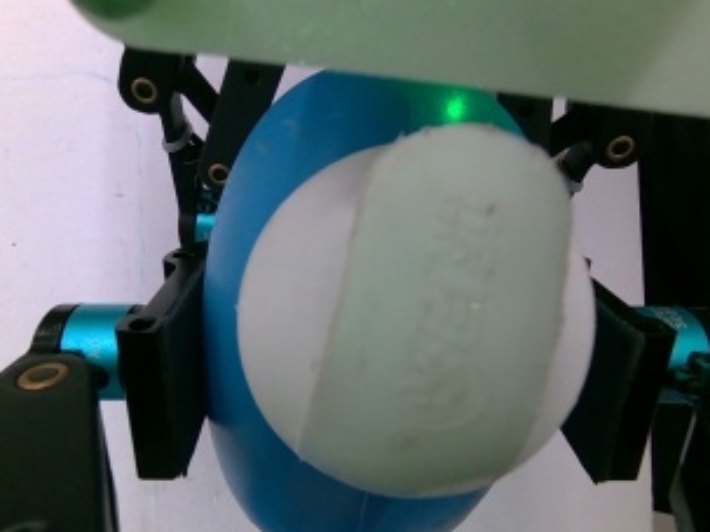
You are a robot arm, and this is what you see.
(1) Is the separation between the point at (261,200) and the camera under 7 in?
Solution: yes
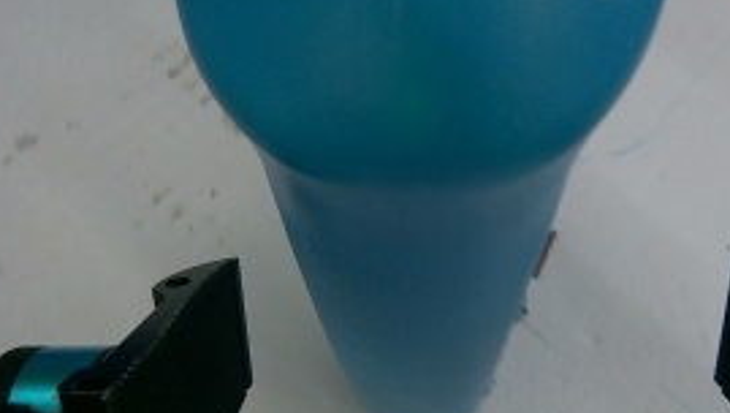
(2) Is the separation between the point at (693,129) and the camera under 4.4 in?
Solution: no
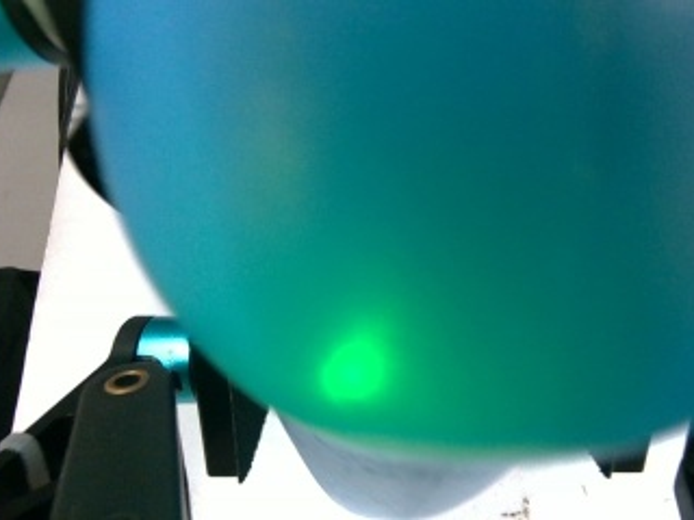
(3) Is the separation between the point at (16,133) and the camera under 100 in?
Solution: yes
